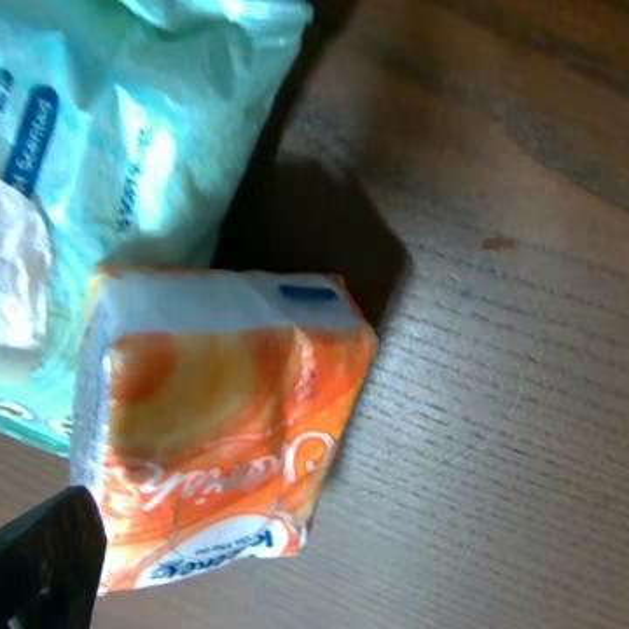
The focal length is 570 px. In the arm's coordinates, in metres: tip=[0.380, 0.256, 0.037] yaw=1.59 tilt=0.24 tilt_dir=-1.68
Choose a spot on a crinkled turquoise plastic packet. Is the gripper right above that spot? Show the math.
Crinkled turquoise plastic packet: pixel (110, 95)
Going straight down, the gripper lands at: (418, 383)
Gap right in the image: about -0.047 m
Gap up in the image: about 0.066 m
Image right, in the arm's axes = (cos(yaw), sin(yaw)) = (cos(1.59), sin(1.59)) = (-0.019, 1.000)
Image up, in the arm's axes = (-sin(yaw), cos(yaw)) = (-1.000, -0.019)
Move = gap right * image right + gap up * image up = -0.047 * (-0.019, 1.000) + 0.066 * (-1.000, -0.019) = (-0.065, -0.048) m
New position = tip + move = (0.380, 0.256) + (-0.065, -0.048) = (0.315, 0.208) m
Length of the move = sqrt((-0.065)^2 + (-0.048)^2) = 0.081 m
Lined up (within 0.02 m)? 0.081 >= 0.02, so no
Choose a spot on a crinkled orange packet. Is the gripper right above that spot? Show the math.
Crinkled orange packet: pixel (228, 355)
Going straight down, the gripper lands at: (418, 383)
Gap right in the image: about -0.028 m
Gap up in the image: about 0.024 m
Image right, in the arm's axes = (cos(yaw), sin(yaw)) = (cos(1.59), sin(1.59)) = (-0.019, 1.000)
Image up, in the arm's axes = (-sin(yaw), cos(yaw)) = (-1.000, -0.019)
Move = gap right * image right + gap up * image up = -0.028 * (-0.019, 1.000) + 0.024 * (-1.000, -0.019) = (-0.023, -0.028) m
New position = tip + move = (0.380, 0.256) + (-0.023, -0.028) = (0.357, 0.228) m
Length of the move = sqrt((-0.023)^2 + (-0.028)^2) = 0.036 m
Lined up (within 0.02 m)? 0.036 >= 0.02, so no
